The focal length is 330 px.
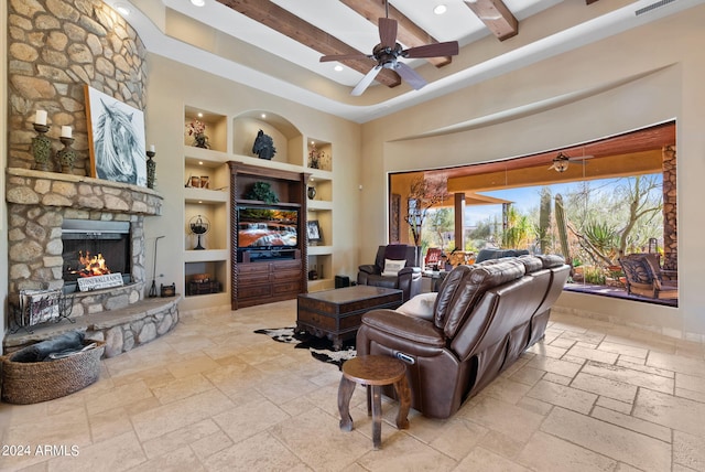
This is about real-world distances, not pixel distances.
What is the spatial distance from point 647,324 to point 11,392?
6.70 meters

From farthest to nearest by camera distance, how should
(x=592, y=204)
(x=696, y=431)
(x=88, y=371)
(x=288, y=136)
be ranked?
(x=288, y=136), (x=592, y=204), (x=88, y=371), (x=696, y=431)

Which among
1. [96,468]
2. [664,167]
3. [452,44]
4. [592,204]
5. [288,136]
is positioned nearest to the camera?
[96,468]

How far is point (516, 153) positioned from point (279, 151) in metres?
4.58

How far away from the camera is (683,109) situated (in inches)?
151

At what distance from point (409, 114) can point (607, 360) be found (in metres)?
5.35

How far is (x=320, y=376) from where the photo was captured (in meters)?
2.91

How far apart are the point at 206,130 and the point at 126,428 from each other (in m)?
5.03

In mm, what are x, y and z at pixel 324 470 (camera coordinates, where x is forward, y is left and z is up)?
(1737, 150, -1251)

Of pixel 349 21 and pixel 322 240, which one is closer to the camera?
pixel 349 21

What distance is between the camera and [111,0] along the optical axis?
3.74 metres

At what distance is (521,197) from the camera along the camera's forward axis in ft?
19.9

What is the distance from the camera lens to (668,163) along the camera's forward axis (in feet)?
13.9

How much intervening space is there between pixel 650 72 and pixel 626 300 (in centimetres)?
299

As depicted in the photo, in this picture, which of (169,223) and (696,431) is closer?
(696,431)

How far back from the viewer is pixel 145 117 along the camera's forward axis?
463cm

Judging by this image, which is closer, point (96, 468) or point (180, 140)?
point (96, 468)

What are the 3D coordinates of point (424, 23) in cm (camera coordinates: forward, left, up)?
(476, -106, 311)

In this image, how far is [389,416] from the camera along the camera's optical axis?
226cm

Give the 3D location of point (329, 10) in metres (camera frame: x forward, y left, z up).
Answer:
(4.46, 0.31, 3.09)

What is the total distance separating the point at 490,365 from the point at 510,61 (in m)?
4.70

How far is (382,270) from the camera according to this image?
20.8ft

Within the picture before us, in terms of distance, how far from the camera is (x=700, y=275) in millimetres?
3754
